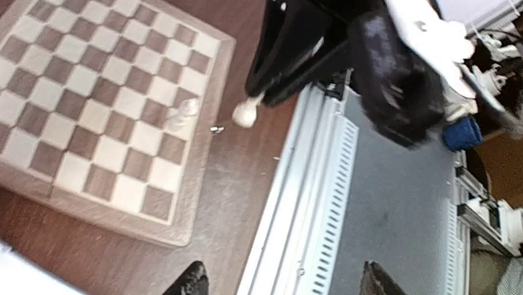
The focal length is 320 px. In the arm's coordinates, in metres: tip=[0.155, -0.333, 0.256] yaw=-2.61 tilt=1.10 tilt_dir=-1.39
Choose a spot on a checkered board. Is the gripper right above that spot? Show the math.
Checkered board: pixel (86, 66)
Where the gripper would land: (145, 277)
Error right in the picture ≈ -0.113 m
Error up in the picture ≈ 0.193 m
Picture right, in the arm's axes = (cos(yaw), sin(yaw)) = (cos(-2.61), sin(-2.61)) = (-0.862, -0.507)
Picture up, in the arm's axes = (-sin(yaw), cos(yaw)) = (0.507, -0.862)
Move = error right · picture right + error up · picture up = -0.113 · (-0.862, -0.507) + 0.193 · (0.507, -0.862) = (0.195, -0.109) m
Goal = tip + move = (0.155, -0.333) + (0.195, -0.109) = (0.350, -0.442) m
Distance to move = √(0.195² + (-0.109)²) = 0.223 m
Lined up (within 0.02 m)? 0.223 ≥ 0.02, so no
